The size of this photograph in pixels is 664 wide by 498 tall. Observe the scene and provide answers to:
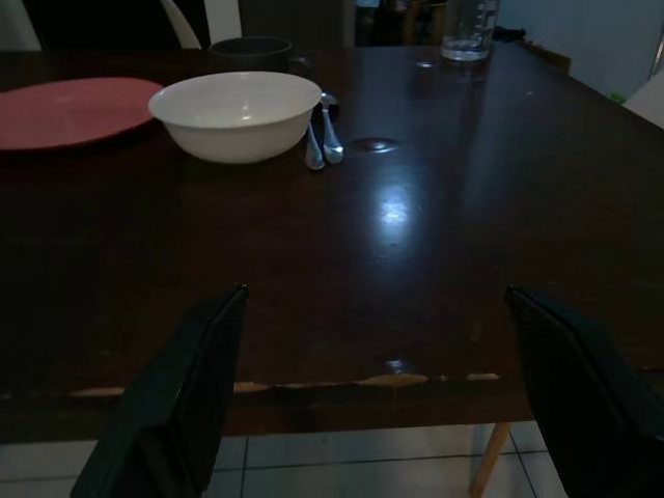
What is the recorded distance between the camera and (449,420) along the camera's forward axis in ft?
0.63

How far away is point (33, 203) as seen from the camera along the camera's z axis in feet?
1.08

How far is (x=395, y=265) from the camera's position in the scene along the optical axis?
0.26 m

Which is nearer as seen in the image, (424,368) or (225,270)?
(424,368)

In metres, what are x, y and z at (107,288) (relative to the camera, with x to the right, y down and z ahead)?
(-0.131, 0.027, 0.246)

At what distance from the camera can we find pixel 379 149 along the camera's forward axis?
39.8cm

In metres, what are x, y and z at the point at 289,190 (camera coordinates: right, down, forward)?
(-0.034, -0.043, 0.338)

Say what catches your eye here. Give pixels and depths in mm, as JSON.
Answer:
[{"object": "bowl", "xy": [236, 111], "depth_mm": 437}]

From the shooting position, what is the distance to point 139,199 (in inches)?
13.03

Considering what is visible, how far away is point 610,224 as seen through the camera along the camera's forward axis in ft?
0.94

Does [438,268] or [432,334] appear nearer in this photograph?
[432,334]

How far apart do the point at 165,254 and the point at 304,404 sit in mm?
142

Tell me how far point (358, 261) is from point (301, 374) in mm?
88

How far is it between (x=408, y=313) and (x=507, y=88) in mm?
449

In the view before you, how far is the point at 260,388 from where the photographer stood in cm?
18.7

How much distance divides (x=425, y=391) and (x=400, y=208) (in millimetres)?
155

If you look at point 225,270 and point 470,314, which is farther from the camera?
point 225,270

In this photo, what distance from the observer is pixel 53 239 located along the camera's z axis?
0.945 feet
